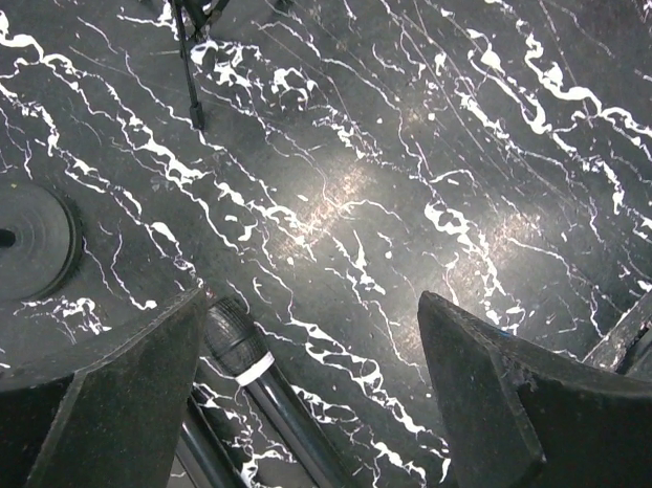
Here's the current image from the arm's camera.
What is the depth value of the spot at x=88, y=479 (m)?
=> It's 0.074 m away.
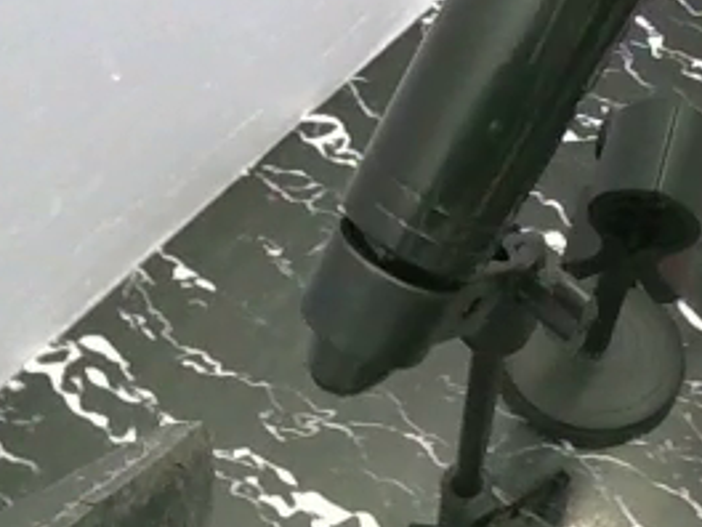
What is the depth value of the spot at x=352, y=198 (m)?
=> It's 0.203 m away.
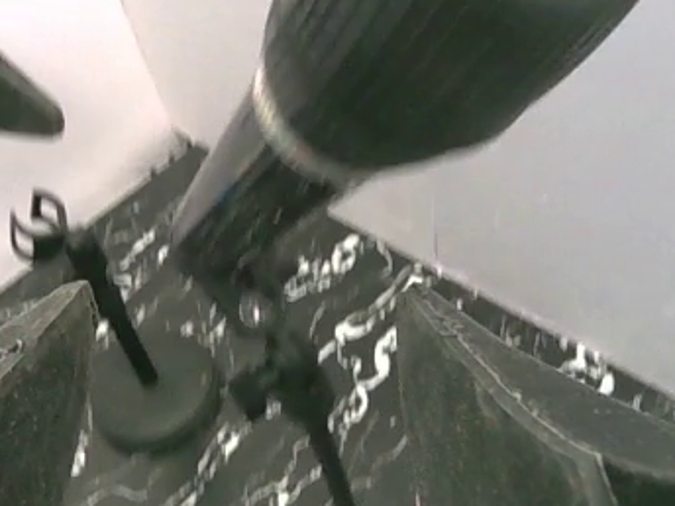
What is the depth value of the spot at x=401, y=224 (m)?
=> It's 0.712 m away.
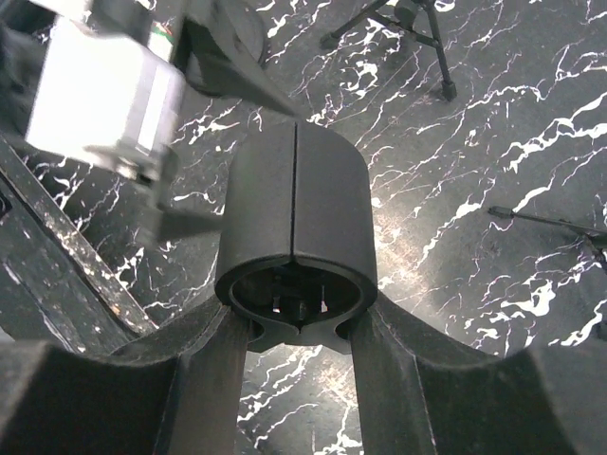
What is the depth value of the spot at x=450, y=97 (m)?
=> It's 0.406 m away.
